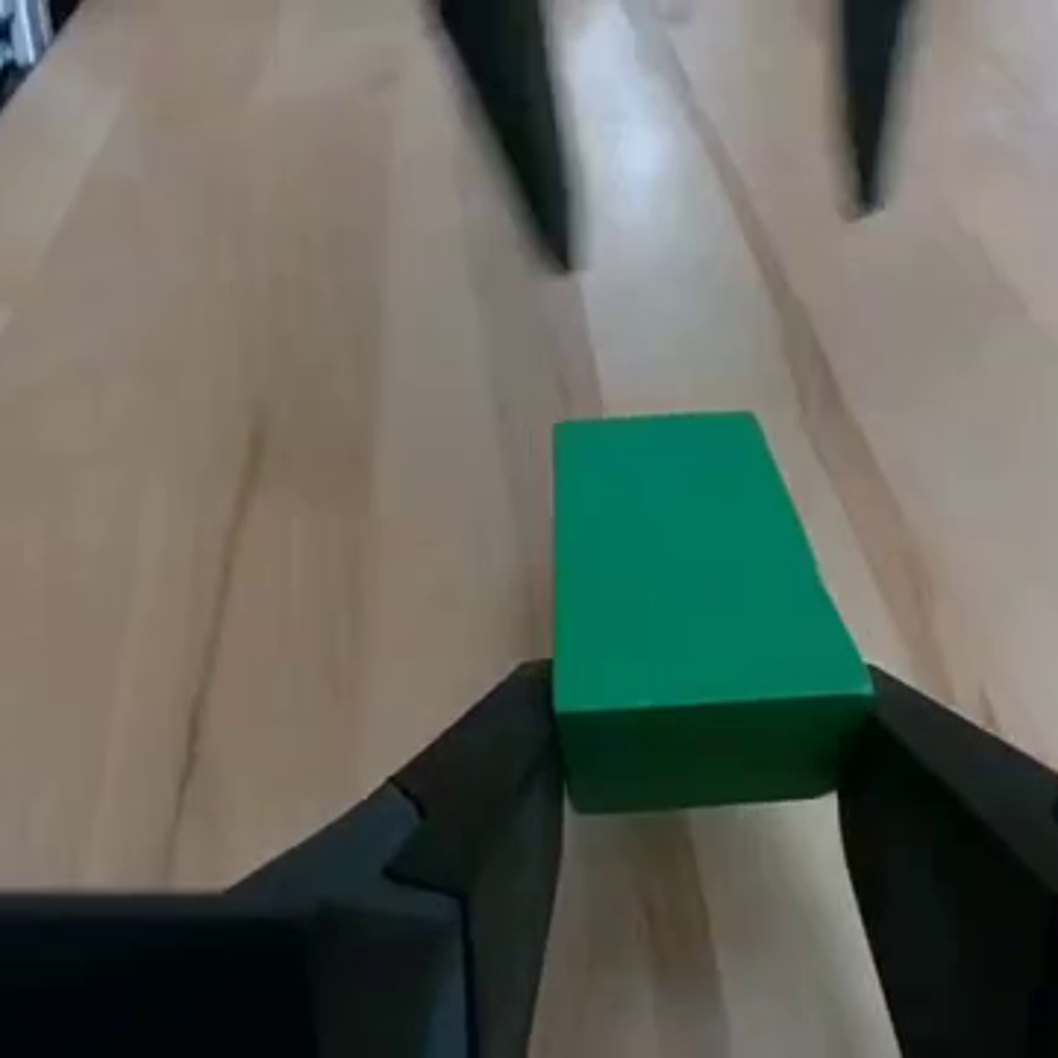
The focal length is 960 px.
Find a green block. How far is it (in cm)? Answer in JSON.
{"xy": [709, 680], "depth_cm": 8.9}
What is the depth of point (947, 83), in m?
0.279
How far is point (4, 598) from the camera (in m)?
0.168
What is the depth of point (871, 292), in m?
0.211
